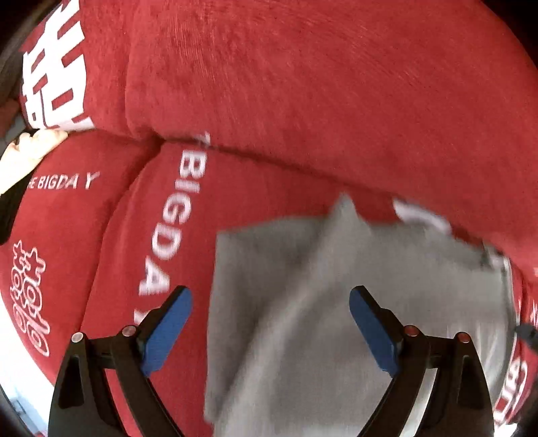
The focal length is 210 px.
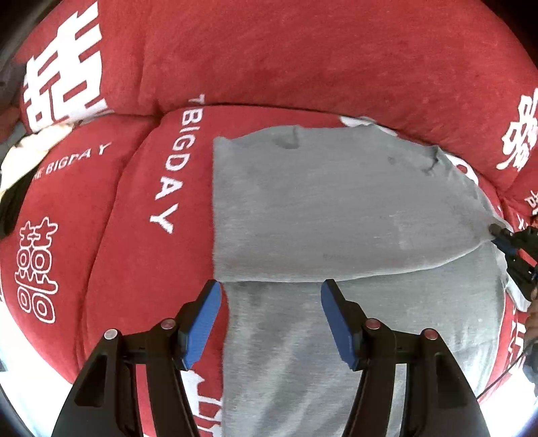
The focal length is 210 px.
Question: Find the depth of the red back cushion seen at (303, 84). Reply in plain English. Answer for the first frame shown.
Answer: Estimated at 9.4cm.

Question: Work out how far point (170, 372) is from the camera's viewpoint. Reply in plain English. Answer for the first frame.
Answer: Point (170, 372) sits about 13.3cm away.

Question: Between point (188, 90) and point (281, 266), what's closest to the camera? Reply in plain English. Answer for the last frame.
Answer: Going with point (281, 266).

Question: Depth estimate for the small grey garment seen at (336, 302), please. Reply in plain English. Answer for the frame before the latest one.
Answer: Estimated at 14.9cm.

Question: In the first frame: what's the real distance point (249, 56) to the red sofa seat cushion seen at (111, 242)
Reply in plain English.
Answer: Just about 22.6cm.

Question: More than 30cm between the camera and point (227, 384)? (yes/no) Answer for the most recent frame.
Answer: No.

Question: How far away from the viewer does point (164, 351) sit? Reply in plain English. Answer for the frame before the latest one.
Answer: Approximately 7.1cm.

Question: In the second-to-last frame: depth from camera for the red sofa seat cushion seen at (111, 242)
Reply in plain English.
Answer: Roughly 18.5cm.

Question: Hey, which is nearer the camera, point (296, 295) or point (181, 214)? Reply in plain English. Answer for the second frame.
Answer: Point (296, 295) is in front.

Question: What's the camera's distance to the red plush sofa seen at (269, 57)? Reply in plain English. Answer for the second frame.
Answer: Its depth is about 17.0cm.

